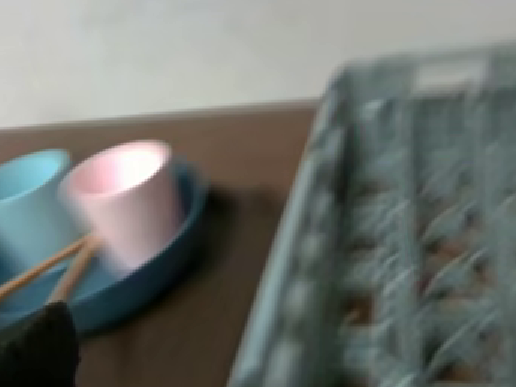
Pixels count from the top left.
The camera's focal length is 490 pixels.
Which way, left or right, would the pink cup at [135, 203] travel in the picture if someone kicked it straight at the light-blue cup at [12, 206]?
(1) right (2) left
(2) left

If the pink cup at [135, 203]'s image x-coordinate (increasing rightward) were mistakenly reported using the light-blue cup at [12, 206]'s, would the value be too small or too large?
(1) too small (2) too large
(1) too small

